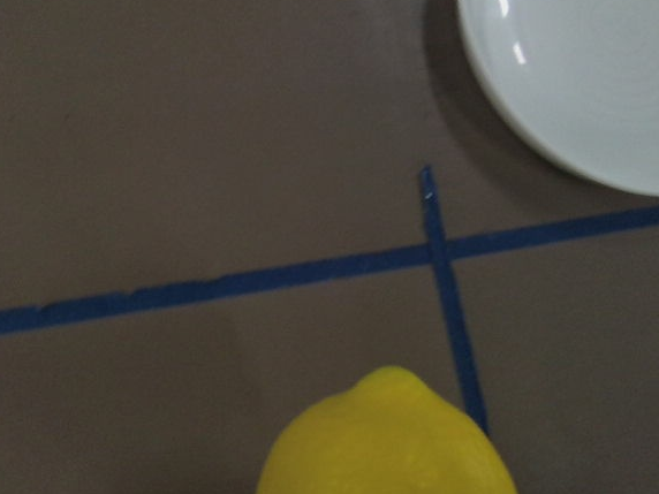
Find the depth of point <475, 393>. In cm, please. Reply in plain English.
From the viewpoint of this photo, point <475, 393> is 24.8 centimeters away.
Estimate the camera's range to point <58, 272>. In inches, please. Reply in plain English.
Point <58, 272> lies at roughly 8.8 inches from the camera.
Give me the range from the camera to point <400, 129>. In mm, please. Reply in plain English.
Looking through the camera, point <400, 129> is about 257 millimeters away.
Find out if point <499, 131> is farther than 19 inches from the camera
nope
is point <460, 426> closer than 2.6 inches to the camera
nope
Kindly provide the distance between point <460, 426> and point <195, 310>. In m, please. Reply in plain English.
As the crow flies, point <460, 426> to point <195, 310> is 0.131 meters.
